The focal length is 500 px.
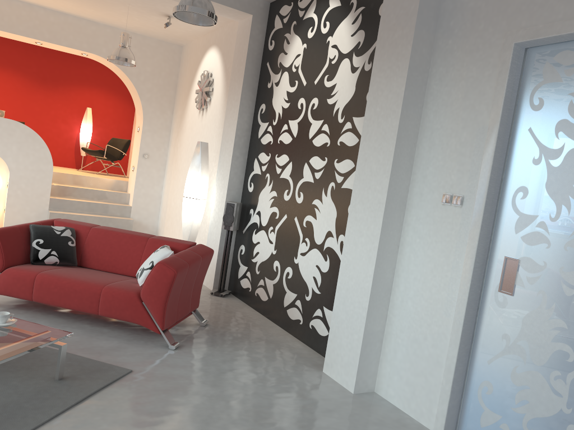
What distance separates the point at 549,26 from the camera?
109 inches

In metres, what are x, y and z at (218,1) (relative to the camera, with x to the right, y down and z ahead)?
(-0.77, -2.39, 5.57)

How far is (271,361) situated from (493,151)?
7.59 ft

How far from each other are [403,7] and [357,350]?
98.2 inches

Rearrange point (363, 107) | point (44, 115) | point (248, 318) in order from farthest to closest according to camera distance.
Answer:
point (44, 115)
point (248, 318)
point (363, 107)

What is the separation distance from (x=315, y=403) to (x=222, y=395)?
0.63 meters

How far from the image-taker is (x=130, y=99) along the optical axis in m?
11.3

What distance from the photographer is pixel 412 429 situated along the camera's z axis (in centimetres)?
320

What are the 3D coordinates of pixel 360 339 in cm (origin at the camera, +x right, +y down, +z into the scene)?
(53, 90, 360)

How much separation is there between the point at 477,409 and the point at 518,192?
1350mm

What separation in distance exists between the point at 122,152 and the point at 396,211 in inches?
311

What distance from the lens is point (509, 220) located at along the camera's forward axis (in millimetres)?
2991

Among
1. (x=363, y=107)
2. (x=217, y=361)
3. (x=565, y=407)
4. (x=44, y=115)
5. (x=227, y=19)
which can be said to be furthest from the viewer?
(x=44, y=115)

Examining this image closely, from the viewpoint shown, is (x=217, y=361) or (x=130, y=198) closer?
(x=217, y=361)

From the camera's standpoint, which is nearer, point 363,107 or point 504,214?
point 504,214

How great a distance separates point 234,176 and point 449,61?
3151mm

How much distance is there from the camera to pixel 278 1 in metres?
5.70

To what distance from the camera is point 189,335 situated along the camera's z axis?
431 cm

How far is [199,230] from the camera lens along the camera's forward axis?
281 inches

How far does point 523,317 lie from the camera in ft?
9.37

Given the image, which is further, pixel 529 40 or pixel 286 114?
pixel 286 114

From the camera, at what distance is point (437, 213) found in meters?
3.36

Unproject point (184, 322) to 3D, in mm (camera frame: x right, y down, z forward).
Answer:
(-960, 1007, 4664)
